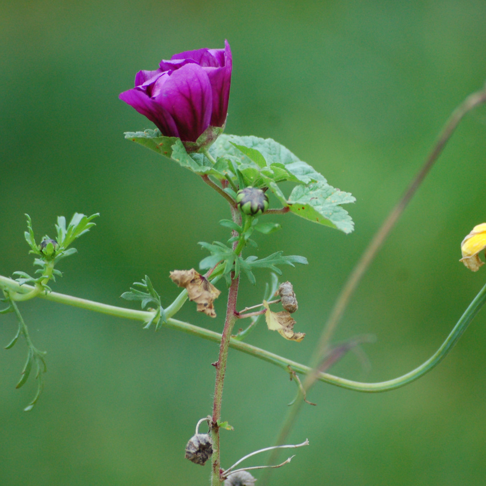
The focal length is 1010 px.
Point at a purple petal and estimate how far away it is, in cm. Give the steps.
Pixel: (221, 85)
Edge pixels: (217, 126), (224, 40)
Size in the image = √((224 - 217)² + (126 - 40)²) = 86 px
Actual size ≈ 2.3 cm
Depth = focal length · actual size / size in the image = 1010 · 2.3 / 86 = 27.0 cm
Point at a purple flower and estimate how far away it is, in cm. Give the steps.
Pixel: (185, 93)
Edge pixels: (140, 112), (231, 70)
Size in the image = √((231 - 140)² + (112 - 70)²) = 100 px
Actual size ≈ 2.6 cm
Depth = focal length · actual size / size in the image = 1010 · 2.6 / 100 = 26.3 cm
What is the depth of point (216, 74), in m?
0.27
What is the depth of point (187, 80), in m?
0.26
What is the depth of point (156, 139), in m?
0.27
